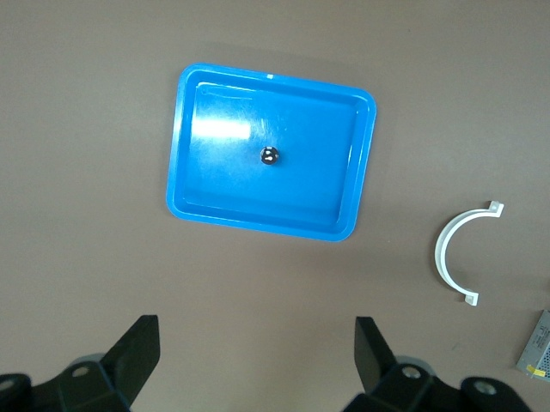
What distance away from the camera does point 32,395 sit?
0.327ft

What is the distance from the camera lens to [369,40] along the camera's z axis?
22.38 inches

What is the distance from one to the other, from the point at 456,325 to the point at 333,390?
27.9 centimetres

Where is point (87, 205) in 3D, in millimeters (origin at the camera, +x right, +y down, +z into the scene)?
(-346, -8, 601)

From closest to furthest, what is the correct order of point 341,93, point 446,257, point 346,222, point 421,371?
point 421,371
point 341,93
point 346,222
point 446,257

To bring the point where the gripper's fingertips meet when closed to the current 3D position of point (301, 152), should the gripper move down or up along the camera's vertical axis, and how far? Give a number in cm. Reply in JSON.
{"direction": "up", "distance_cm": 16.4}

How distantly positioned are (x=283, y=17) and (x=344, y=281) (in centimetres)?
48.4

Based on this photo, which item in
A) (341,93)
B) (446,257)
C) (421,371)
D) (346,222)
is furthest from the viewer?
(446,257)

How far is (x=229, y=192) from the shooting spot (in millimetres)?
602

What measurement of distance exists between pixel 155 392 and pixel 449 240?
649 millimetres

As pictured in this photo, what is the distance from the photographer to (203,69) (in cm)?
53.9

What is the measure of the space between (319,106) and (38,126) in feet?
1.618

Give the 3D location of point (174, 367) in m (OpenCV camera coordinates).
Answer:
(-0.205, 0.313, 0.654)

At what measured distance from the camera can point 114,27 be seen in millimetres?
556

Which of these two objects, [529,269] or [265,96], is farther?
[529,269]

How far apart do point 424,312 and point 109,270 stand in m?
0.609

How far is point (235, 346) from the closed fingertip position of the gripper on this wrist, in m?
0.532

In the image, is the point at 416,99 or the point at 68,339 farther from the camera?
the point at 68,339

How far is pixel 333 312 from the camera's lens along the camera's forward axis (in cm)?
64.3

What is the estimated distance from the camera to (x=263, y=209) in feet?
1.994

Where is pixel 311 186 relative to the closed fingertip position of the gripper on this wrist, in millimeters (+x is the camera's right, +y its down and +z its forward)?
(71, -104, 439)

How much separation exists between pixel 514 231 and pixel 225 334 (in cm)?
58.6

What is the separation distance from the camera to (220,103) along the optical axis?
22.72 inches

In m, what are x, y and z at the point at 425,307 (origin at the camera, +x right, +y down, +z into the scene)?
(0.289, 0.191, 0.645)

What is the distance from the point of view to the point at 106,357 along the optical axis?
11.7 centimetres

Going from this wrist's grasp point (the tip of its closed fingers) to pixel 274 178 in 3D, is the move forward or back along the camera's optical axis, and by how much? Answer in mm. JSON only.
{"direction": "forward", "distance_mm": 436}

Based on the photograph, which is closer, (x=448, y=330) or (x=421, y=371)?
(x=421, y=371)
